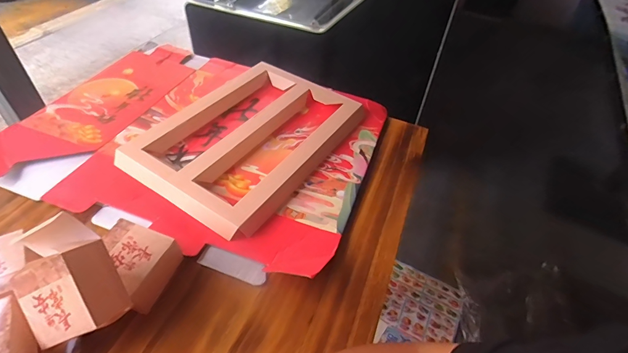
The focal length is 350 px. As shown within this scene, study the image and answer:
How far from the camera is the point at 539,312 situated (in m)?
1.218

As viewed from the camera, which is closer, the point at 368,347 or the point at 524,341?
the point at 368,347

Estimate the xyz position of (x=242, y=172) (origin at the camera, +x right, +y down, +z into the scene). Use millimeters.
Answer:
(-125, -7, 610)

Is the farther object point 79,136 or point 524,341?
point 524,341

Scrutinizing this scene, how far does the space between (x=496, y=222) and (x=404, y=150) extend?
3.953 feet

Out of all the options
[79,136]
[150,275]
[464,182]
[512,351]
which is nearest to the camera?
[150,275]

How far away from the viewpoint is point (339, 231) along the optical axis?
21.18 inches

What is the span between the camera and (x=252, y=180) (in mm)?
600

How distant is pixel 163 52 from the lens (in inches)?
34.10

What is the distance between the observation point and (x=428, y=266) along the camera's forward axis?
1416mm

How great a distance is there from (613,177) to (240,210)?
5.574 feet

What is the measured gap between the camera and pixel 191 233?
514 mm

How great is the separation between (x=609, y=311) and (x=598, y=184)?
0.538 m

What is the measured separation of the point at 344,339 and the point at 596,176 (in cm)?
165.0

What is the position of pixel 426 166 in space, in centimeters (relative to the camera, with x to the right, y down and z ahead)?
(52.0, -4.7, 161.4)

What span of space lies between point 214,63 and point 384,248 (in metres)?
0.620

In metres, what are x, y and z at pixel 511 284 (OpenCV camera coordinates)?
(0.738, 0.406, 1.310)

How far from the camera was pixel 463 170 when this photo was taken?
5.633ft

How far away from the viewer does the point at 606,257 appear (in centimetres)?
149.7

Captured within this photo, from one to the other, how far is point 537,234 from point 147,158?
1.695 meters

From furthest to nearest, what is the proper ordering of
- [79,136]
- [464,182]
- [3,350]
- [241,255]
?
[464,182]
[79,136]
[241,255]
[3,350]

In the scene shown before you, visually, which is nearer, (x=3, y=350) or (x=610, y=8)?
(x=3, y=350)

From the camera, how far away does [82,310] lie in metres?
0.351
